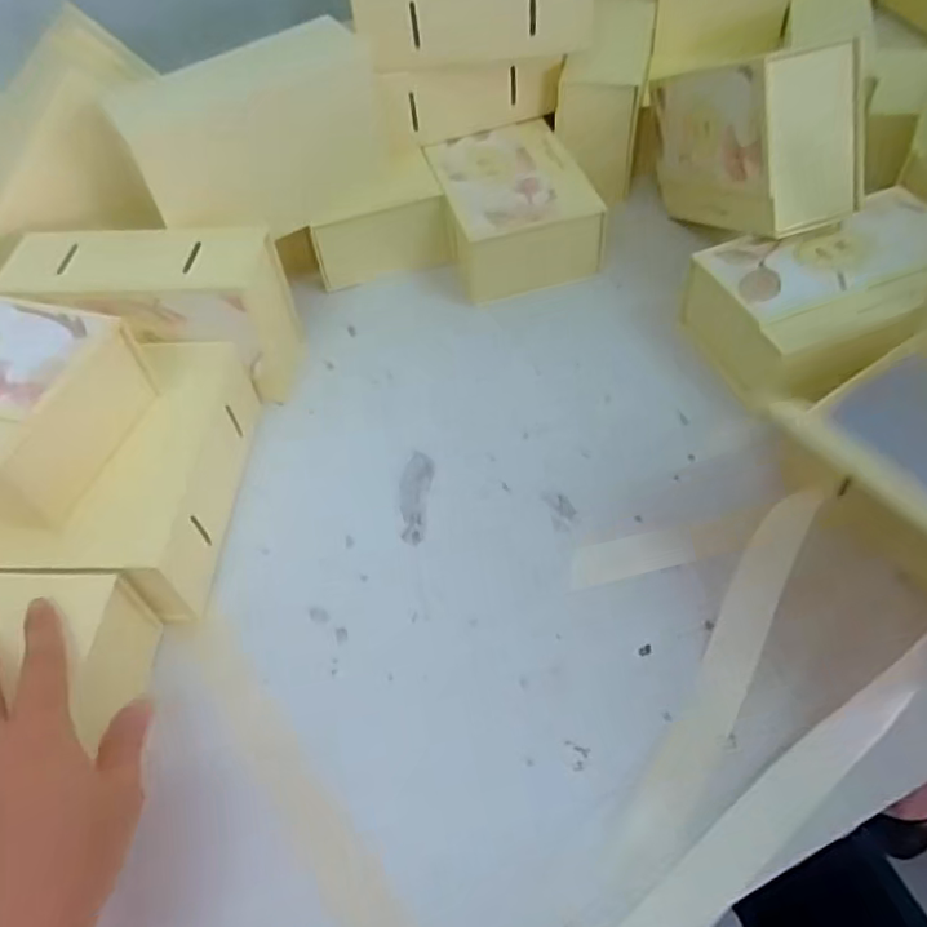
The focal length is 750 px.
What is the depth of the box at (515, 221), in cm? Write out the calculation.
Endpoints: (500, 128), (546, 287)
True size ≈ 12.8 cm
Apparent size = √((546 − 500)² + (287 − 128)²) = 166 px
Depth = focal length × true size / apparent size = 750 × 12.8 / 166 = 57.8 cm
